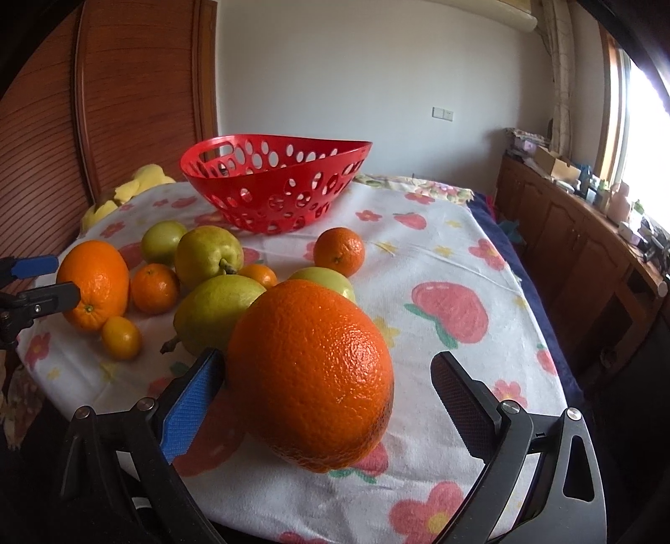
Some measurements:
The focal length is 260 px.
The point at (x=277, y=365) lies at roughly 8.5 centimeters from the camera.
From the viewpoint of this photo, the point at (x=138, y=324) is 17.8 centimeters away.
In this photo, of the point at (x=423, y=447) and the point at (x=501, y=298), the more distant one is the point at (x=501, y=298).
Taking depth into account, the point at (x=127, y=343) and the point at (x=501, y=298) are 33.4 centimeters apart.
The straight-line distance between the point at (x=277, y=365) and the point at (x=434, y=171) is 220.9 centimeters.
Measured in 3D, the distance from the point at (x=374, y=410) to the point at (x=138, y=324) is 20.6 centimeters.
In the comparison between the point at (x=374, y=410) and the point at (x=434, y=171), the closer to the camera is the point at (x=374, y=410).
